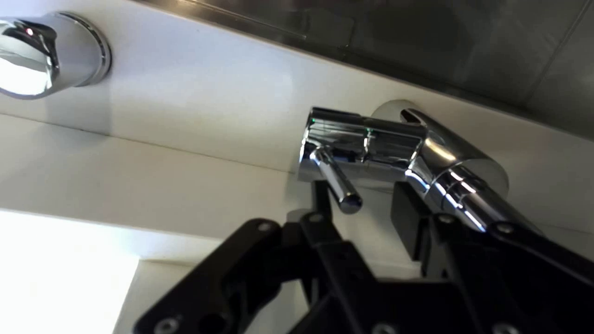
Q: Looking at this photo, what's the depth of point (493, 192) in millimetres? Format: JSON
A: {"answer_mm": 186}
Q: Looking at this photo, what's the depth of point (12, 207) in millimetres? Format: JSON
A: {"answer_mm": 172}
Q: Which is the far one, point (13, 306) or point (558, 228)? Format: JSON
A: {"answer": "point (558, 228)"}
